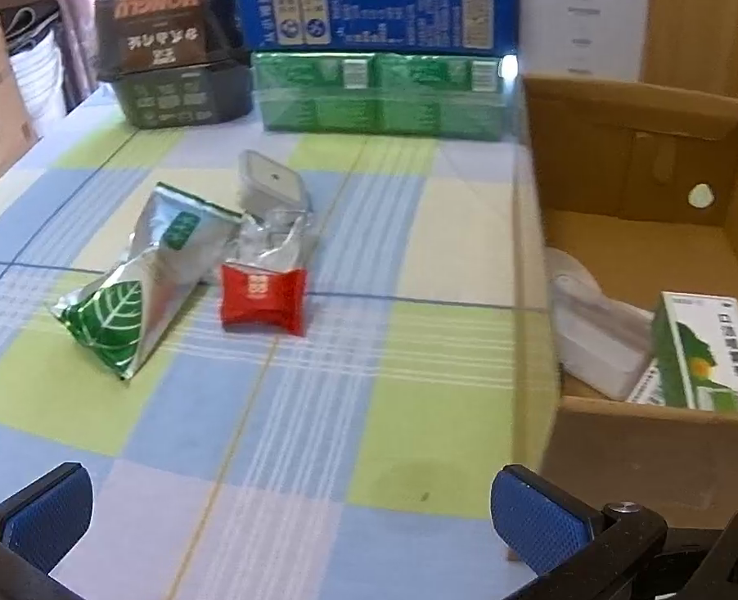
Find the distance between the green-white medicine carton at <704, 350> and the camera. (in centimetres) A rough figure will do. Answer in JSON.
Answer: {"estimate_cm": 32}
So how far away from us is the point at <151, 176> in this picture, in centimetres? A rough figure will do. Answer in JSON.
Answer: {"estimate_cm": 60}
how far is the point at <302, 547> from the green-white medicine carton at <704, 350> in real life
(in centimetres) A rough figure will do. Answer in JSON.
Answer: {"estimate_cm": 25}
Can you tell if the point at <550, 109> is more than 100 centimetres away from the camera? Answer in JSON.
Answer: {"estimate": false}
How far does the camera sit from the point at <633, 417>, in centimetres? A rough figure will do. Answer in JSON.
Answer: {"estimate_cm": 21}
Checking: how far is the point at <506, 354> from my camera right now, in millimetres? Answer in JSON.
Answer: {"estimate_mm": 405}
